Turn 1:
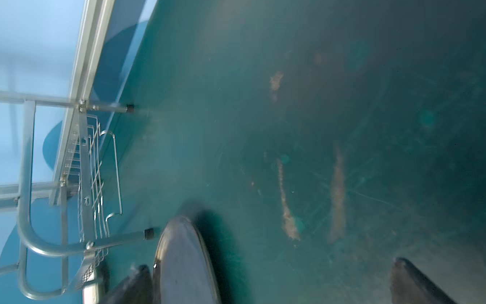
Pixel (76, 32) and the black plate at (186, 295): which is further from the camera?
Pixel (76, 32)
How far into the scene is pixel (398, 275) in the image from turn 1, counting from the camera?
Approx. 8.9 cm
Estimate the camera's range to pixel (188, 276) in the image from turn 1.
Approx. 28.4 cm
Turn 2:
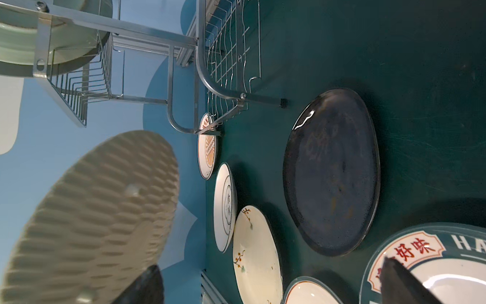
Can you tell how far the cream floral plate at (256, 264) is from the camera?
Approx. 49.5 cm
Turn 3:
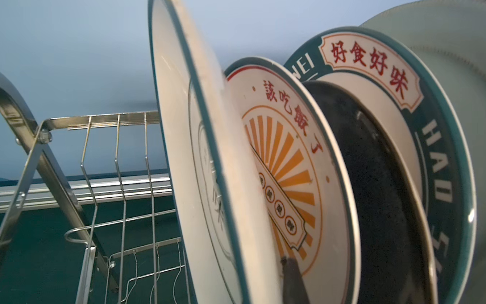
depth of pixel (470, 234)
Approx. 8.9 cm
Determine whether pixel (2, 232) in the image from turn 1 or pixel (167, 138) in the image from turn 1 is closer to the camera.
Pixel (167, 138) in the image from turn 1
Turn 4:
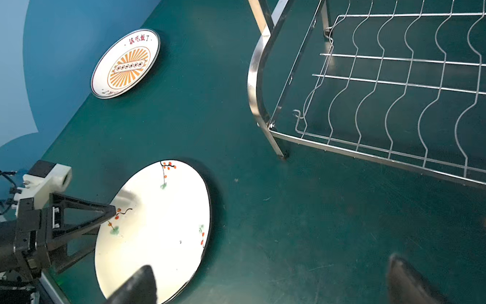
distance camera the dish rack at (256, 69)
Approx. 24.7 cm
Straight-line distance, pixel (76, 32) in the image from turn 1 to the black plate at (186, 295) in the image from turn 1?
Approx. 43.1 cm
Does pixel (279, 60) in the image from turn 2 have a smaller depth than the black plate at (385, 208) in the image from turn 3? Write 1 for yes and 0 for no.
0
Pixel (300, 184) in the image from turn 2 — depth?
Approx. 35.4 cm
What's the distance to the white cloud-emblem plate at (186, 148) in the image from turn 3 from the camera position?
Approx. 19.8 cm
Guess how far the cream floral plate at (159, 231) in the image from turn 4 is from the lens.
Approx. 38.3 cm
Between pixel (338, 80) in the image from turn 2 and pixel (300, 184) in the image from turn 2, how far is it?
Approx. 14.7 cm
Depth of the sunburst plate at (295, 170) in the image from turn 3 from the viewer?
Approx. 13.6 cm
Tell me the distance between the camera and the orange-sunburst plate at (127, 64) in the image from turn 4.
Approx. 62.3 cm
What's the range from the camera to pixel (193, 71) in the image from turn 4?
Approx. 51.9 cm
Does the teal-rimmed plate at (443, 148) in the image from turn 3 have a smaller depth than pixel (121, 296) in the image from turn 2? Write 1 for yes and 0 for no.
0
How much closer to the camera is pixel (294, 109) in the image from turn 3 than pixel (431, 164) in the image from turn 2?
7.9 cm
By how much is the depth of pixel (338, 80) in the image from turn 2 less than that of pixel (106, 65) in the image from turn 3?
6.6 cm
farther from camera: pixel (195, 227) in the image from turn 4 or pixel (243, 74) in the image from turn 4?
Pixel (243, 74) in the image from turn 4
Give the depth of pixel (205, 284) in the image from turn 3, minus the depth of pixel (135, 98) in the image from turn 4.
-37.1 cm
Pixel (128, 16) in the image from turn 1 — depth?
Approx. 42.5 cm
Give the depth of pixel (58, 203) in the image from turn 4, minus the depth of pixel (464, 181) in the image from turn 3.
26.7 cm
